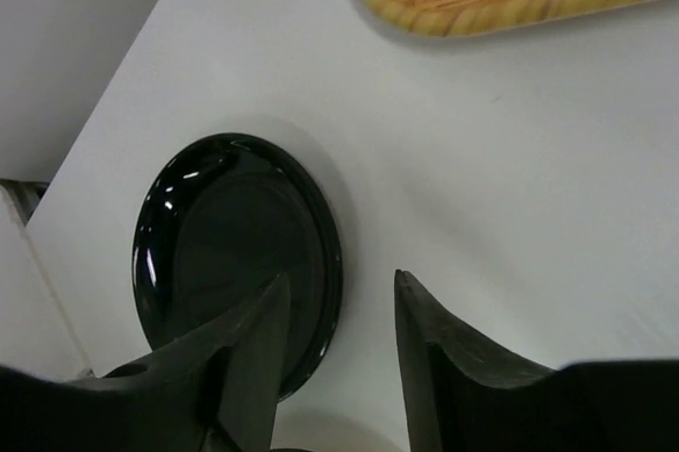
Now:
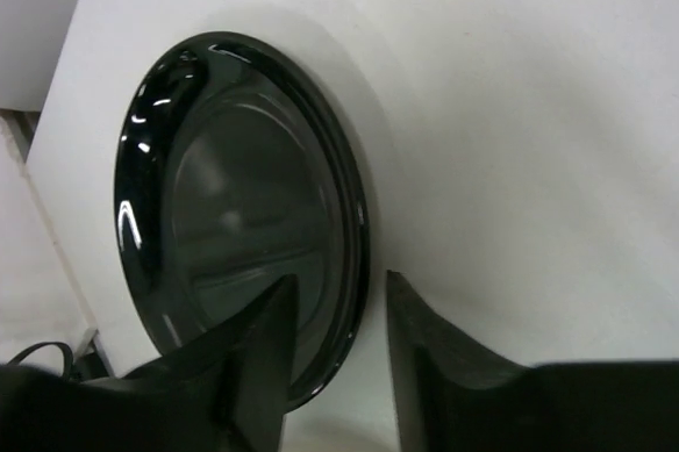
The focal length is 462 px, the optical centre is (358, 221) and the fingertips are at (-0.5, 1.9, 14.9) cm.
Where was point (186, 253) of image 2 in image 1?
[194, 293]
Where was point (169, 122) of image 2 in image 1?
[193, 189]
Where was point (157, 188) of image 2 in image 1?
[174, 237]
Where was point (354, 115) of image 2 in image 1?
[328, 188]
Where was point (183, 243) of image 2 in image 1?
[193, 286]
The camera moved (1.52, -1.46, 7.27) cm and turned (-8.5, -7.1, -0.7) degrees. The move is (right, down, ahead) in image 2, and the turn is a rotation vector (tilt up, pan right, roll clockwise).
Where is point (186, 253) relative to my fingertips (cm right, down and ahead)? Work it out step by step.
Same point in image 1: (194, 293)
Lens distortion: small
Without the rotation = (194, 293) rotated by (8.5, 7.1, 0.7) degrees = (257, 221)
Shift in x = 257 - 186 = 71 px
Pixels from centre = 257 - 358 = -101 px
Depth = (focal length * move right - pixels from centre * move ahead) / shift = (462 * 1.52 - (-101) * 7.27) / 71 = (702.24 - (-734.27)) / 71 = 1436.51 / 71 = 20.2 cm
Right of the camera = (x - centre x) * depth / focal length = (186 - 358) * 20.2 / 462 = -7.5 cm
Down from the camera = (y - centre y) * depth / focal length = (253 - 221) * 20.2 / 462 = 1.4 cm
Offset = (right, down, depth) - fingertips = (-7.5, 1.4, 20.2) - (-0.5, 1.9, 14.9) = (-7.0, -0.5, 5.3) cm
Would closing now pinch that exact spot? no
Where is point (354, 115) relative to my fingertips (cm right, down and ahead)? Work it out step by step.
Same point in image 1: (328, 188)
Lens distortion: small
Without the rotation = (328, 188) rotated by (8.5, 7.1, 0.7) degrees = (386, 118)
Shift in x = 386 - 354 = 32 px
Pixels from centre = 386 - 358 = 28 px
Depth = (focal length * move right - pixels from centre * move ahead) / shift = (462 * 1.52 - 28 * 7.27) / 32 = (702.24 - 203.56) / 32 = 498.68 / 32 = 15.6 cm
Right of the camera = (x - centre x) * depth / focal length = (354 - 358) * 15.6 / 462 = -0.1 cm
Down from the camera = (y - centre y) * depth / focal length = (115 - 221) * 15.6 / 462 = -3.6 cm
Offset = (right, down, depth) - fingertips = (-0.1, -3.6, 15.6) - (-0.5, 1.9, 14.9) = (0.4, -5.5, 0.7) cm
Would closing now pinch that exact spot? no
